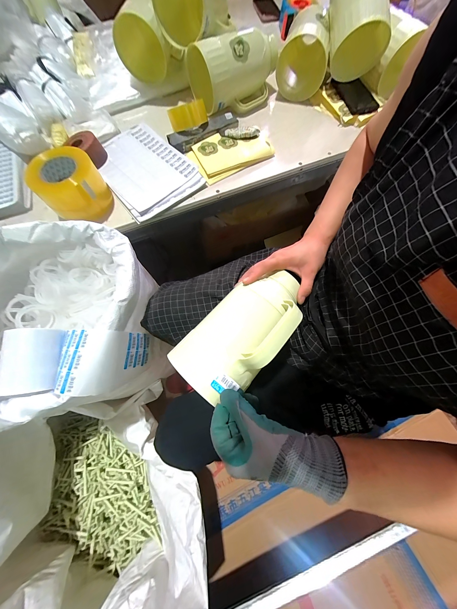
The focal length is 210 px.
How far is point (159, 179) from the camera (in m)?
0.544
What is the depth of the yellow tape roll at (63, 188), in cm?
48.9
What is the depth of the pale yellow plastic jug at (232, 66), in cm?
60.0
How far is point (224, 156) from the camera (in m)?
0.557
